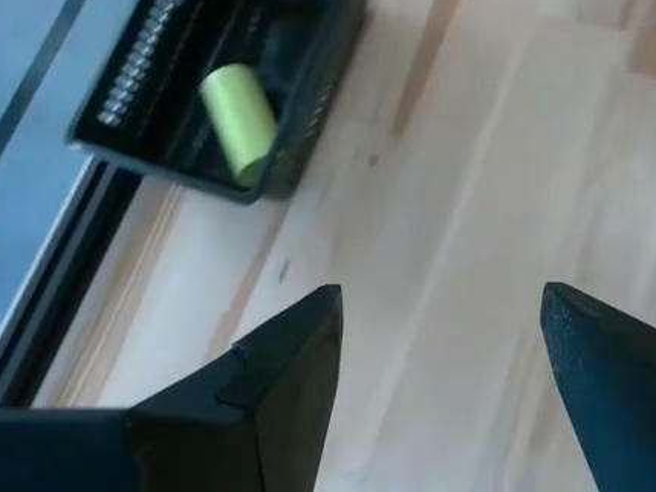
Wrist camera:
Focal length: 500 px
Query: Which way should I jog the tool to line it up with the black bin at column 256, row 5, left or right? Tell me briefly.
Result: That's left.
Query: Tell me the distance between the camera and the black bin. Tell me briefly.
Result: It's roughly 30.5 cm from the lens.
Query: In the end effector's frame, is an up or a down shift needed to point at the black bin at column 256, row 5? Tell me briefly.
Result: You'd move up.
